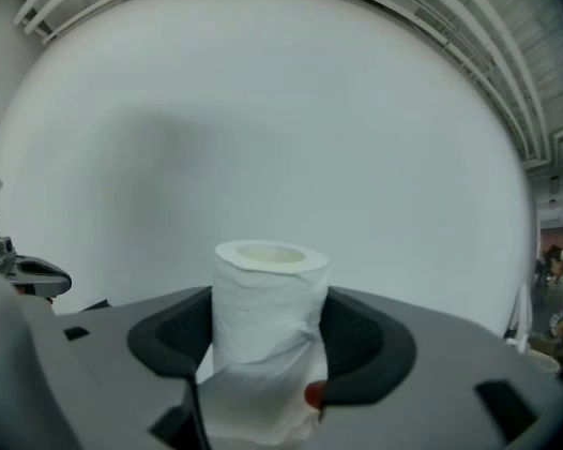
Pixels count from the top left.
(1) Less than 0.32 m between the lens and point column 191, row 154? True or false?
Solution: true
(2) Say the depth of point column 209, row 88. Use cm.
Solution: 22.2
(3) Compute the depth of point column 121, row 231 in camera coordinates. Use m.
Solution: 0.196
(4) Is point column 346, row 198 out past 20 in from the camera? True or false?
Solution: false
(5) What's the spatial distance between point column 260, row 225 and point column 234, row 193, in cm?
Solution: 6.1
